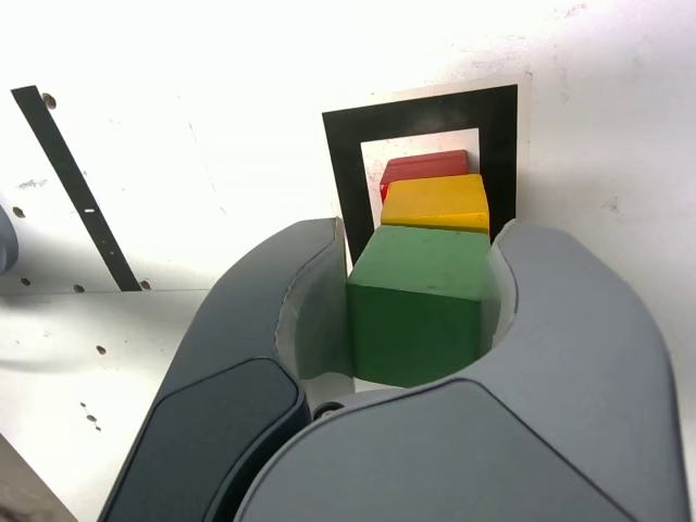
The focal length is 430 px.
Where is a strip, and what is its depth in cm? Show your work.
Location: (71, 185)
Edges: (22, 88), (131, 290)
Size in the image = sqrt((131 - 22)^2 + (290 - 88)^2) = 230 px
True size: about 14.9 cm
Depth = focal length * true size / size in the image = 430 * 14.9 / 230 = 27.9 cm
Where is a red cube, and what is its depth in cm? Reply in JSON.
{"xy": [424, 168], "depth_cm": 20.7}
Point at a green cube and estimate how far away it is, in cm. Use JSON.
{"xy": [419, 315], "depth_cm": 11.7}
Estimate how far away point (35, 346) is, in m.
0.393
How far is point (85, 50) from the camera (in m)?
0.234
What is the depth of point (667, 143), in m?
0.199
